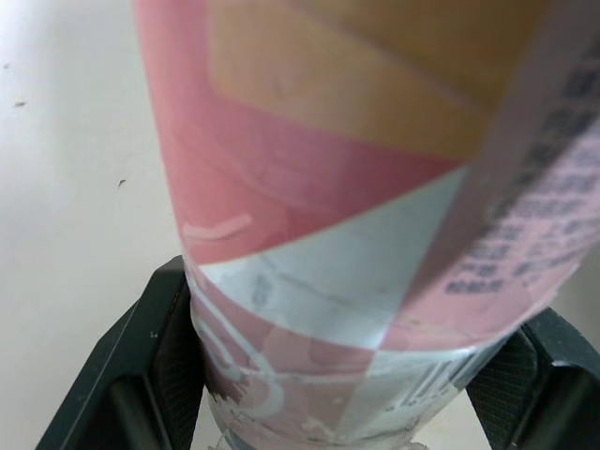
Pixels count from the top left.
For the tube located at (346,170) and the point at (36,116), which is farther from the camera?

point at (36,116)

